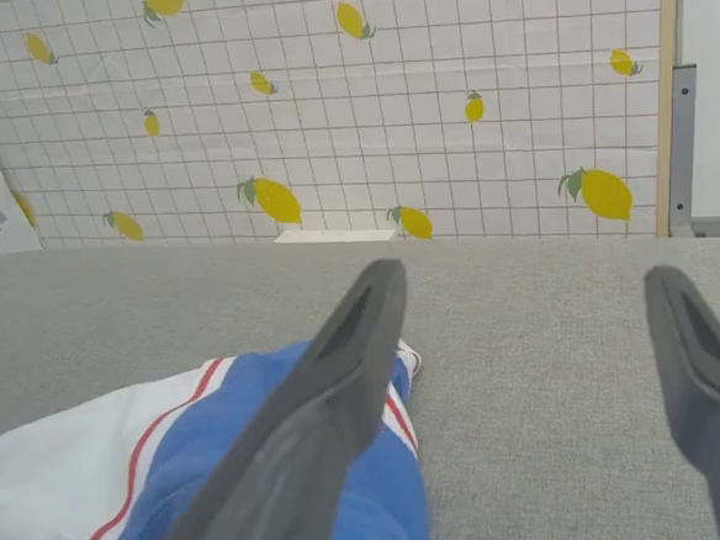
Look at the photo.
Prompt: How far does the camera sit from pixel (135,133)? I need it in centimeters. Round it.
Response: 119

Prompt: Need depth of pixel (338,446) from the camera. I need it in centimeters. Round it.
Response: 8

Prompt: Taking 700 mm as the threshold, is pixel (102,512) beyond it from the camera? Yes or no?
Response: No

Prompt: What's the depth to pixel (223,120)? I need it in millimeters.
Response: 1105

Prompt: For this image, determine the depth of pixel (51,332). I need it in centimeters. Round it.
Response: 49

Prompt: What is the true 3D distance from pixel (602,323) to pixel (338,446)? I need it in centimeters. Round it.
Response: 30

